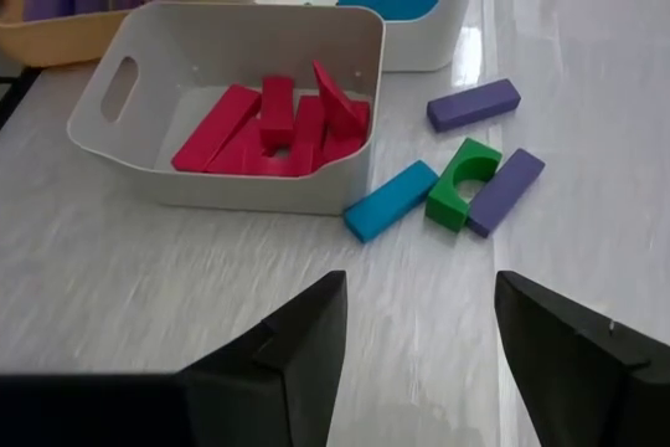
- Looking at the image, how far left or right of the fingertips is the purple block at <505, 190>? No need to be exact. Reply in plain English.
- The horizontal offset in the image from the tool tip to the purple block at <505, 190> is 8 centimetres right.
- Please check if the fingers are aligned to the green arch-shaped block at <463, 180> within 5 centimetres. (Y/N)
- N
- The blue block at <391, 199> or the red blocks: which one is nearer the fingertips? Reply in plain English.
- From the fingertips, the nearer of the blue block at <391, 199> and the red blocks is the blue block.
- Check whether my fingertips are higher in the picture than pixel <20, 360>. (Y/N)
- Y.
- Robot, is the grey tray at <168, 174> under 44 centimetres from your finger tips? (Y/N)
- Y
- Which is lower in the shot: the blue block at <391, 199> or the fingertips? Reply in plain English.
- The fingertips are lower in the shot.
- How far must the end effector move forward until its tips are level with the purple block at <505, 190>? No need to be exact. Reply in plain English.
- The fingertips would come level with the purple block at <505, 190> after a forward move of 19 centimetres.
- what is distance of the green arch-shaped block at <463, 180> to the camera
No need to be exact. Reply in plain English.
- Measured from the camera, the green arch-shaped block at <463, 180> is 32 centimetres away.
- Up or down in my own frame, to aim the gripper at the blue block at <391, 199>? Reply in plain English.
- In the end effector's frame, pointing straight at the blue block at <391, 199> requires the gripper to move down.
